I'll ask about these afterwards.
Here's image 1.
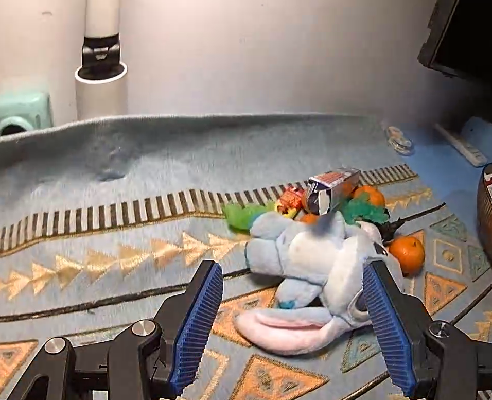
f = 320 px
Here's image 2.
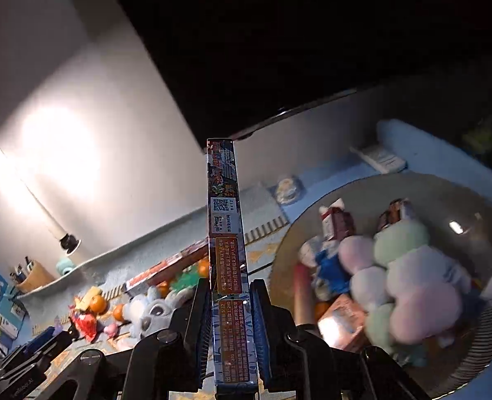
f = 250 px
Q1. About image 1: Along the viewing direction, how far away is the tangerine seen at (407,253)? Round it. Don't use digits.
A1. Twenty-seven centimetres.

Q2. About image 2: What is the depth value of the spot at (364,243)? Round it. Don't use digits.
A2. Twenty-one centimetres.

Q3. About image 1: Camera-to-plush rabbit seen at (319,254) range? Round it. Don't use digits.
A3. Twenty-three centimetres.

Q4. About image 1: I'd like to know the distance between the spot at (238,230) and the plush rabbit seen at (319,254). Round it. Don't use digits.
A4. Nine centimetres.

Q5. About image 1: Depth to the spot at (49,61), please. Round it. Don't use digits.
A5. Twenty-five centimetres.

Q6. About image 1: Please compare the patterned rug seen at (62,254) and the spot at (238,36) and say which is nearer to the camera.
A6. The patterned rug seen at (62,254).

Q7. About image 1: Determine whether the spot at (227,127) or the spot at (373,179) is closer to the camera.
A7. The spot at (227,127).

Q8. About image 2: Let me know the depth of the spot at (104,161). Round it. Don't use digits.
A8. Forty-two centimetres.

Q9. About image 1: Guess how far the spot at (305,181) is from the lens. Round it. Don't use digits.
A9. Thirty-six centimetres.

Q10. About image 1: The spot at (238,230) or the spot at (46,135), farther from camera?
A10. The spot at (238,230).

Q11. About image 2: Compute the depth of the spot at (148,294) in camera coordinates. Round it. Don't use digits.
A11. Thirty-three centimetres.

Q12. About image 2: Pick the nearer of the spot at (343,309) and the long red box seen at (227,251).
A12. The long red box seen at (227,251).

